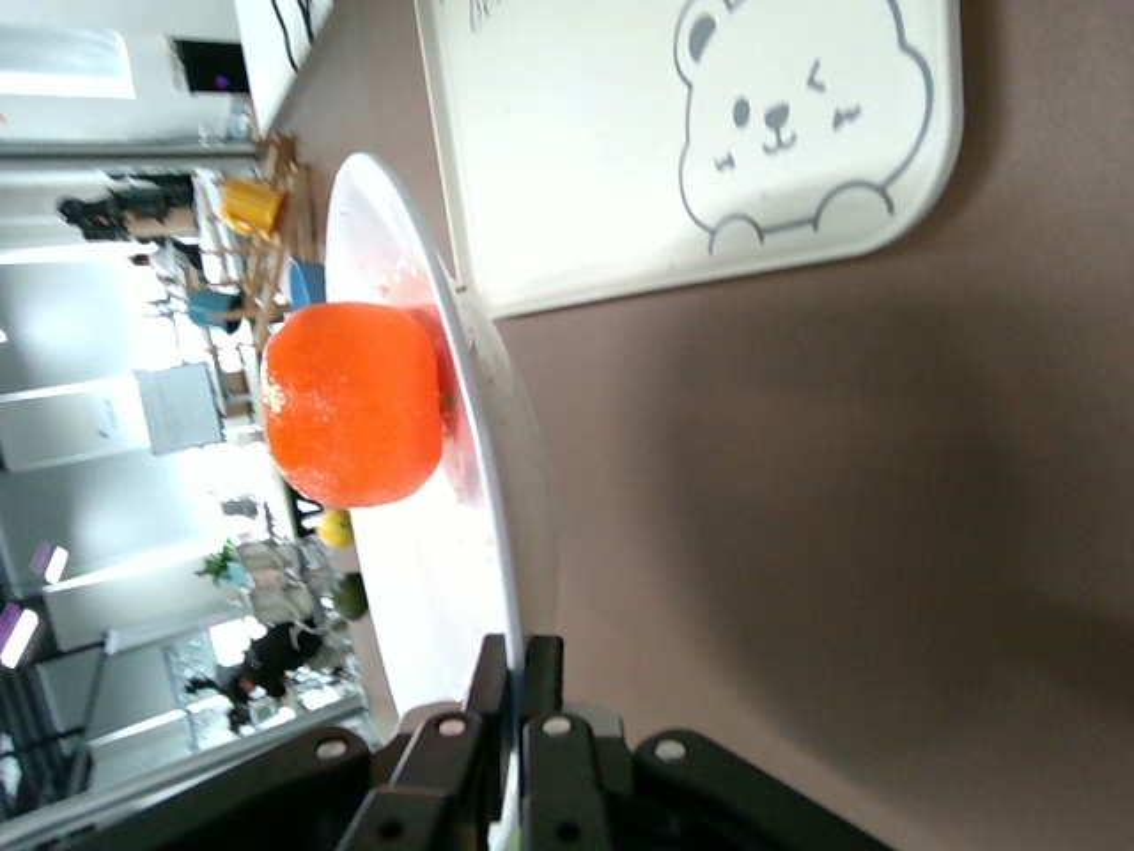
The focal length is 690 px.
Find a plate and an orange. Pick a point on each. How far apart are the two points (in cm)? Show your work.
Plate: at (454, 557), depth ≈ 24.9 cm
Orange: at (351, 394), depth ≈ 20.4 cm
Gap across the image ≈ 6.1 cm
Depth gap = 24.9 - 20.4 = 4.5 cm
Total distance = √(gap across the image² + depth gap²) = √(6.1² + 4.5²) = 7.6 cm
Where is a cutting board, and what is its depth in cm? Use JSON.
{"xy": [635, 146], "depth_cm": 30.8}
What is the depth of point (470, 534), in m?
0.235
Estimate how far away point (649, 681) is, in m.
0.388
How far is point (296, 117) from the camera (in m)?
0.924
